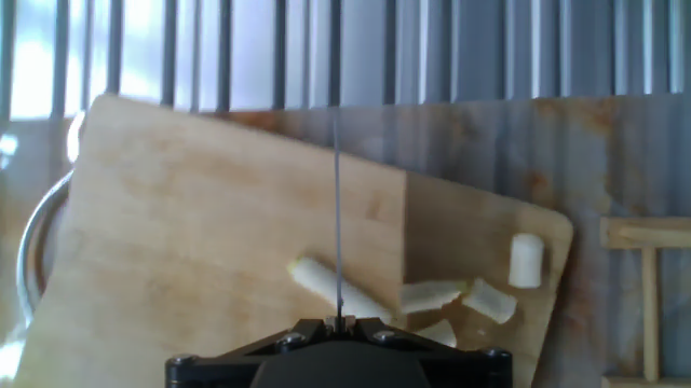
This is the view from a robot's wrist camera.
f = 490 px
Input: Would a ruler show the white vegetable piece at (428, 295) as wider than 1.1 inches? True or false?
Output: False.
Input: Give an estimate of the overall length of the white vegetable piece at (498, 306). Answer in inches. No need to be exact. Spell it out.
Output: One inch.
